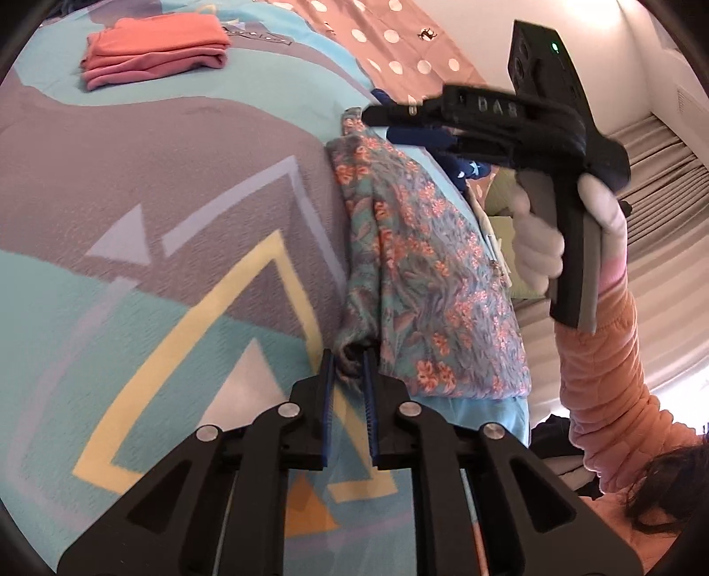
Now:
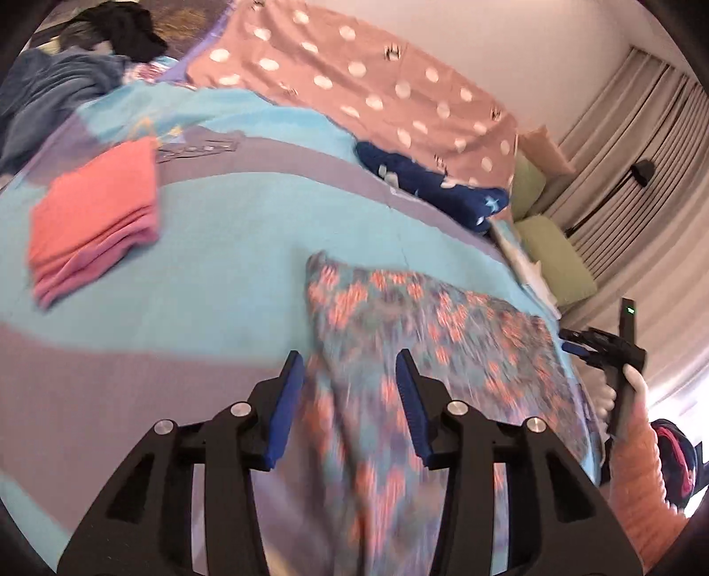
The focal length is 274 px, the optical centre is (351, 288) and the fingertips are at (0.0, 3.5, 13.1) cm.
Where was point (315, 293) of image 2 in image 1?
[349, 124]
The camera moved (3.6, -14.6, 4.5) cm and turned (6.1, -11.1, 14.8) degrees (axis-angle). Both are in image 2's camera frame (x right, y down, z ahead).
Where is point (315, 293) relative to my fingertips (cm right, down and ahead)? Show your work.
In image 1: (349, 124)
Lens distortion: too large to triangulate
Depth ~ 21.6 cm
Right of the camera = (x - centre x) * depth / focal length = (315 - 351) * 21.6 / 274 = -2.8 cm
Down from the camera = (y - centre y) * depth / focal length = (293 - 288) * 21.6 / 274 = 0.4 cm
From the fingertips = (right, down, depth) - fingertips = (-2.8, 0.4, 21.6) - (0.0, 3.5, 13.1) = (-2.8, -3.1, 8.5) cm
Between the fingers? no
